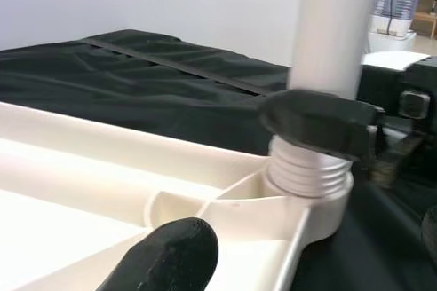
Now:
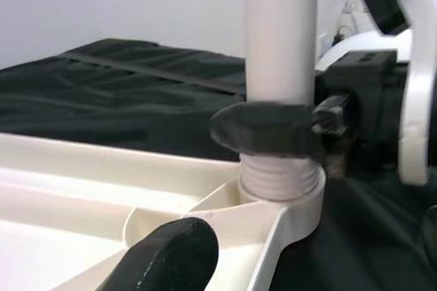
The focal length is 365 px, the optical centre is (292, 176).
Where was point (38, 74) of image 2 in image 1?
[59, 55]
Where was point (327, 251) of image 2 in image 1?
[356, 258]
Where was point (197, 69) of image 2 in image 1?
[220, 67]
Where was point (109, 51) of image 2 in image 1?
[131, 42]
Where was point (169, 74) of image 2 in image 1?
[191, 69]
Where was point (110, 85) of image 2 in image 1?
[132, 73]
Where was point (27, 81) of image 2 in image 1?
[49, 61]
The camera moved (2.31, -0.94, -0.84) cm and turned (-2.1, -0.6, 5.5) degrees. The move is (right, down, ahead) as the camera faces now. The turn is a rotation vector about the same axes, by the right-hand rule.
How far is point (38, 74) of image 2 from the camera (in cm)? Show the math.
Match in image 1: (59, 55)
Lens distortion: too large to triangulate
Depth by eye ~ 47.7 cm
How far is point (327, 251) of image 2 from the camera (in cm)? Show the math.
Match in image 1: (356, 258)
Lens distortion: small
With the camera's turn undone = (356, 258) rotated by (2.1, 0.6, -5.5) degrees = (366, 238)
Disparity in x = 366 - 327 = 39 px
Pixels from centre = 366 - 292 = 74 px
Depth = (focal length * move right - pixels from centre * move ahead) / disparity = (365 * 2.31 - 74 * (-0.84)) / 39 = (843.15 - (-62.16)) / 39 = 905.31 / 39 = 23.2 cm
